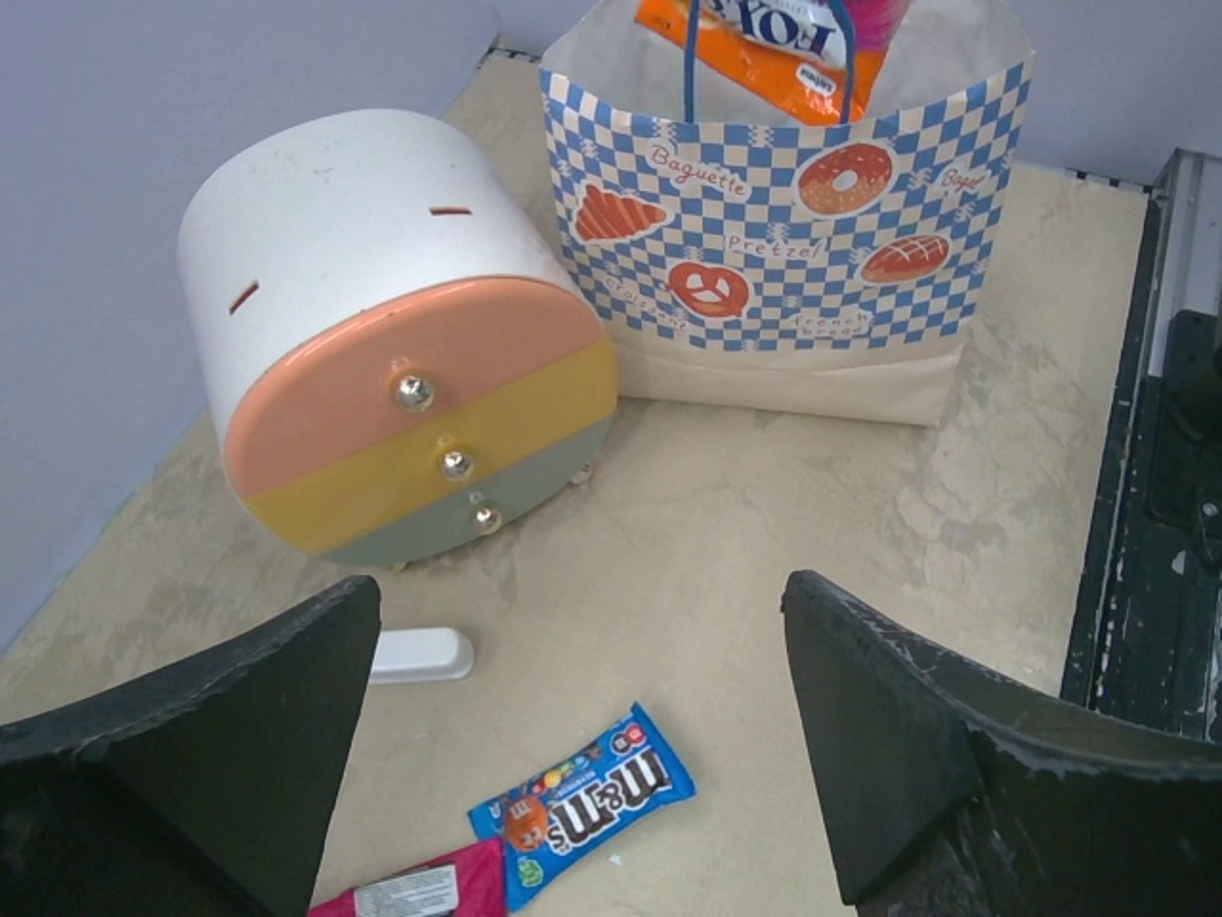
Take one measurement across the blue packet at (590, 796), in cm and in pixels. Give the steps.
Real size ≈ 12.1 cm
Endpoints: (504, 853), (669, 745)
Apparent size = sqrt((669 - 504)^2 + (853 - 745)^2) = 197 px
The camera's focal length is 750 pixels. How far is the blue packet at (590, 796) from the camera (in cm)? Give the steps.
Depth = focal length * real size / apparent size = 750 * 12.1 / 197 = 46.1 cm
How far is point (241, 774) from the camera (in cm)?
9.3
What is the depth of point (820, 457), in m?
0.577
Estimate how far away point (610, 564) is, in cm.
54.9
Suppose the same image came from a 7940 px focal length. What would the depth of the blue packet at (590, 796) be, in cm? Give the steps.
Depth = focal length * real size / apparent size = 7940 * 12.1 / 197 = 487.7 cm
